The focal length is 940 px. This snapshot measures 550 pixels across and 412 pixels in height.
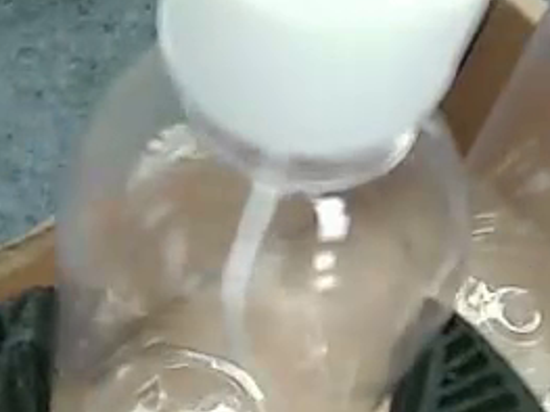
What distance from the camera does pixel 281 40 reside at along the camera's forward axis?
0.06 metres

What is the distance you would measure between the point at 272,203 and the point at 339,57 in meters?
0.02

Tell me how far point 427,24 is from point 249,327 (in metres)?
0.04

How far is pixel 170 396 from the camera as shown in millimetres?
103

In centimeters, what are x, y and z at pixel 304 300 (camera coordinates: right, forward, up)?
(0.3, 8.8, -0.9)

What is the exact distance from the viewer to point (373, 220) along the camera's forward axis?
84 millimetres

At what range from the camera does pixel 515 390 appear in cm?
10.5

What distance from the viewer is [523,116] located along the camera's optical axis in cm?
13.9

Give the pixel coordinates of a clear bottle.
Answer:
(258, 262)

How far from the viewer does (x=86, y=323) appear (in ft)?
0.34

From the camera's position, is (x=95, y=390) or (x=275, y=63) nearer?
(x=275, y=63)

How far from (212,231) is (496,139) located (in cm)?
7.9

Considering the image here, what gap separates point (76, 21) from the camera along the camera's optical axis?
0.693 feet

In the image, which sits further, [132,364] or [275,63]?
[132,364]

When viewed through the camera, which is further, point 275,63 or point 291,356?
point 291,356

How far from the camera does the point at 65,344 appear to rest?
0.362ft

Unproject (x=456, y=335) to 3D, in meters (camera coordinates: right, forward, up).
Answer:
(0.020, 0.111, -0.014)
